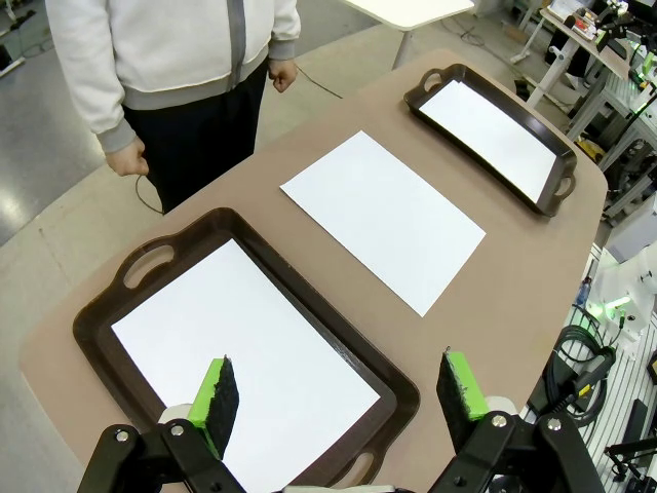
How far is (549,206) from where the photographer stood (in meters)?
0.661

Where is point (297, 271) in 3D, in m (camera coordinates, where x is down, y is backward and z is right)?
(0.028, -0.521, -0.042)

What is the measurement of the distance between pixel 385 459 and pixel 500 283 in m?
0.336

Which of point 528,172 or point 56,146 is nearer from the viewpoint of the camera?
point 528,172

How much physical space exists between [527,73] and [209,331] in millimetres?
3060

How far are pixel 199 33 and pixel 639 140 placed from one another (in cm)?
257.1

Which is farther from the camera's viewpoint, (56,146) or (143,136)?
(56,146)

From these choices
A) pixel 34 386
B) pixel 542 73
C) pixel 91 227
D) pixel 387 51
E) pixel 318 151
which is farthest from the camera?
pixel 542 73

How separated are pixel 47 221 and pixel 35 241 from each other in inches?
4.57

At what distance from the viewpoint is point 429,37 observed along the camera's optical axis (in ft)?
7.795

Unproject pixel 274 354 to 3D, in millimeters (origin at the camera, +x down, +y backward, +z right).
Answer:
(131, -458, -67)

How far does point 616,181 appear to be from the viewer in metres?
1.784

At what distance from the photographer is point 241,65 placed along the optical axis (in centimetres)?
59.8

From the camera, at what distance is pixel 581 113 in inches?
62.31

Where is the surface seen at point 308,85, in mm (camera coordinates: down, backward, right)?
(-932, -1947, -103)

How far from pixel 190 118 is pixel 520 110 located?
2.441 ft

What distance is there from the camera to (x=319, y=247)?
543mm

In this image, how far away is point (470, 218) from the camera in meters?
0.620

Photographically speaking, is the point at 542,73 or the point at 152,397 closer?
the point at 152,397

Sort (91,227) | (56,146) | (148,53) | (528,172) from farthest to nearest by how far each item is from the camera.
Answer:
(56,146)
(91,227)
(528,172)
(148,53)

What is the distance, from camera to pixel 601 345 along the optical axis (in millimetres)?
708

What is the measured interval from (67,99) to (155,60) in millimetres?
1871

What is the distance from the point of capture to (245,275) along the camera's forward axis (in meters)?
0.499
